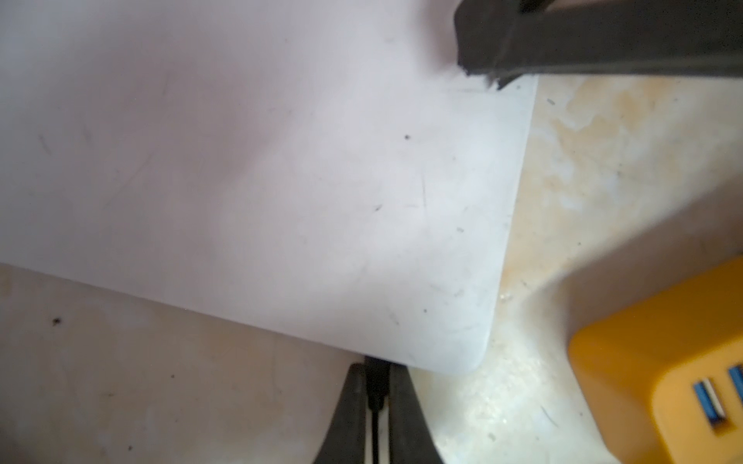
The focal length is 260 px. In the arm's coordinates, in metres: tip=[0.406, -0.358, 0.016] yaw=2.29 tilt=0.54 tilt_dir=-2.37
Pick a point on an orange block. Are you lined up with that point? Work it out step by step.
Orange block: pixel (663, 362)
Where the gripper would land: (374, 376)
Offset right in the image ≈ 0.079 m
Offset up in the image ≈ 0.014 m
Image right, in the arm's axes = (cos(yaw), sin(yaw)) = (cos(2.29), sin(2.29)) = (-0.659, 0.752)
Image up, in the arm's axes = (-sin(yaw), cos(yaw)) = (-0.752, -0.659)
Move = offset right × image right + offset up × image up = 0.079 × (-0.659, 0.752) + 0.014 × (-0.752, -0.659) = (-0.063, 0.050) m
New position = tip + move = (0.406, -0.358) + (-0.063, 0.050) = (0.343, -0.308) m
Distance to move = √((-0.063)² + 0.050²) = 0.080 m
Lined up (within 0.02 m)? 0.080 ≥ 0.02, so no
